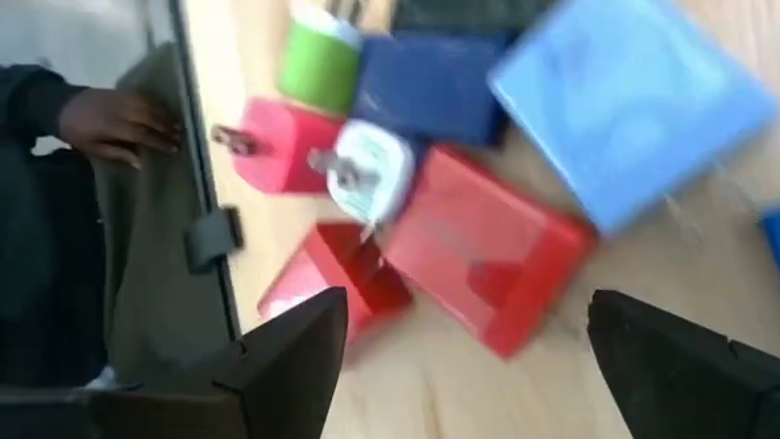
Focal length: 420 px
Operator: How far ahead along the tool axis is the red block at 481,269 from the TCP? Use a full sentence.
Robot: Along where the gripper points, the separation between its tips and the red block at 481,269 is 0.9 in.
